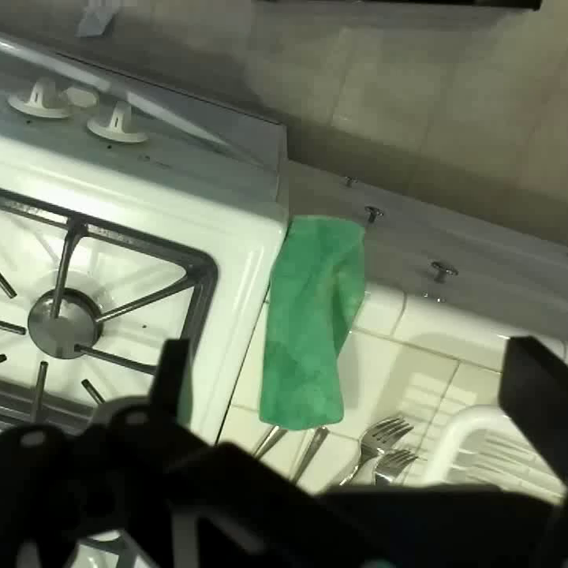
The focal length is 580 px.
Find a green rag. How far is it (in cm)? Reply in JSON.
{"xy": [313, 323], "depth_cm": 50.5}
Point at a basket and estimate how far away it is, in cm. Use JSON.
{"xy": [455, 435], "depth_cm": 43.8}
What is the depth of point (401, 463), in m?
0.572
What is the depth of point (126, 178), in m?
0.506
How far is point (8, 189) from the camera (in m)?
0.513
